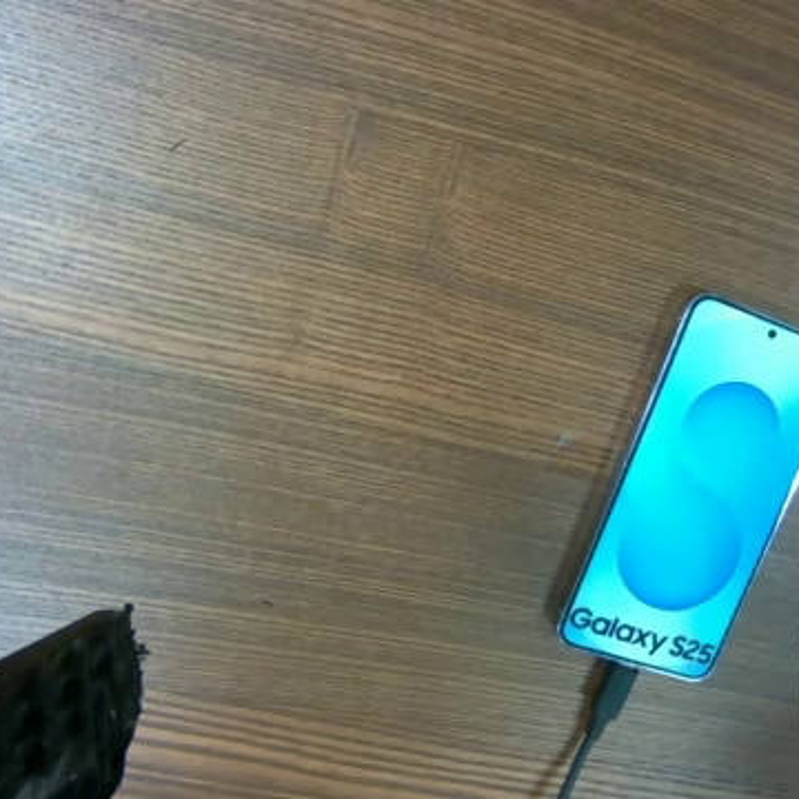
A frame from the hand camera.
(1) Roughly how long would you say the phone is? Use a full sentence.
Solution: A ruler laid along the phone would read about 146 millimetres.
